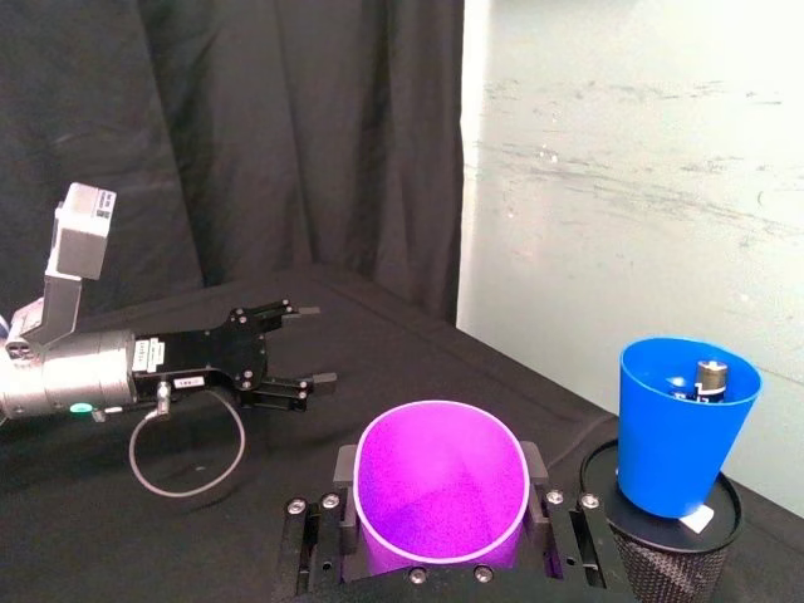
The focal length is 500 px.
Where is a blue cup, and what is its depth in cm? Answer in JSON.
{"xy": [676, 440], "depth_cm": 23.4}
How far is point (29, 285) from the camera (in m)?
0.69
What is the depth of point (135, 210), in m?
0.72
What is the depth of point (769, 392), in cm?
65.0
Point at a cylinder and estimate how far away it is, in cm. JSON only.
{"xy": [84, 369], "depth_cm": 34.7}
